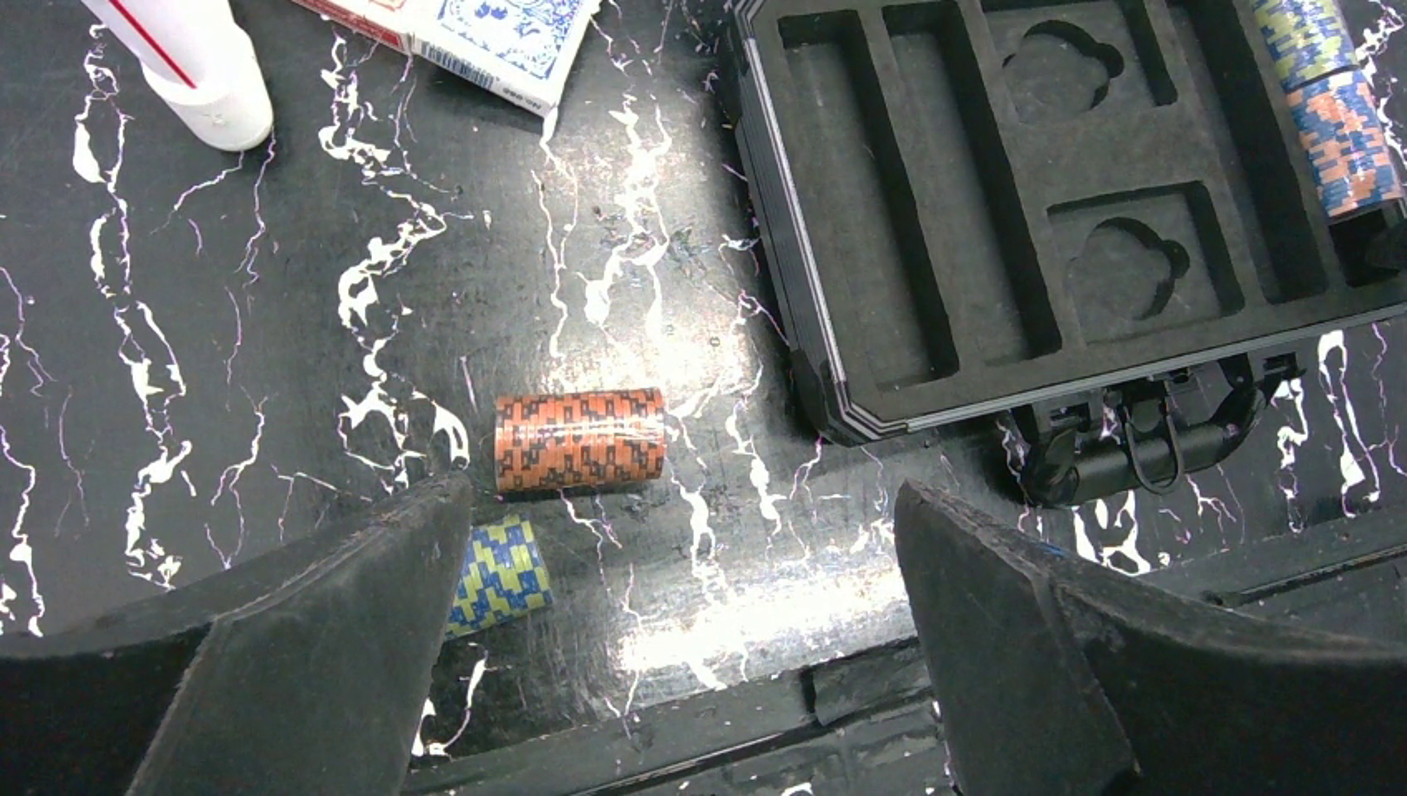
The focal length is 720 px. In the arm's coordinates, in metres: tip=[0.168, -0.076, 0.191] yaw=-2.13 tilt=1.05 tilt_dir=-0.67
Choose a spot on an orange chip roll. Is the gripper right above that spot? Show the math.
Orange chip roll: pixel (578, 438)
Where the gripper would land: (609, 505)
Gap right in the picture ≈ -0.017 m
Gap up in the picture ≈ 0.025 m
Picture right, in the arm's axes = (cos(yaw), sin(yaw)) = (cos(-2.13), sin(-2.13)) = (-0.531, -0.848)
Picture up, in the arm's axes = (-sin(yaw), cos(yaw)) = (0.848, -0.531)
Move = gap right × picture right + gap up × picture up = -0.017 × (-0.531, -0.848) + 0.025 × (0.848, -0.531) = (0.030, 0.001) m
New position = tip + move = (0.168, -0.076) + (0.030, 0.001) = (0.198, -0.075) m
Length of the move = √(0.030² + 0.001²) = 0.030 m
Lined up (within 0.02 m)? 0.030 ≥ 0.02, so no
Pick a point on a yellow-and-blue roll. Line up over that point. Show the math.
Yellow-and-blue roll: pixel (500, 572)
Where the gripper would land: (609, 505)
Gap right in the picture ≈ -0.045 m
Gap up in the picture ≈ -0.027 m
Picture right, in the arm's axes = (cos(yaw), sin(yaw)) = (cos(-2.13), sin(-2.13)) = (-0.531, -0.848)
Picture up, in the arm's axes = (-sin(yaw), cos(yaw)) = (0.848, -0.531)
Move = gap right × picture right + gap up × picture up = -0.045 × (-0.531, -0.848) + (-0.027) × (0.848, -0.531) = (0.001, 0.052) m
New position = tip + move = (0.168, -0.076) + (0.001, 0.052) = (0.169, -0.024) m
Length of the move = √(0.001² + 0.052²) = 0.052 m
Lined up before the move (within 0.02 m)? 0.052 ≥ 0.02, so no
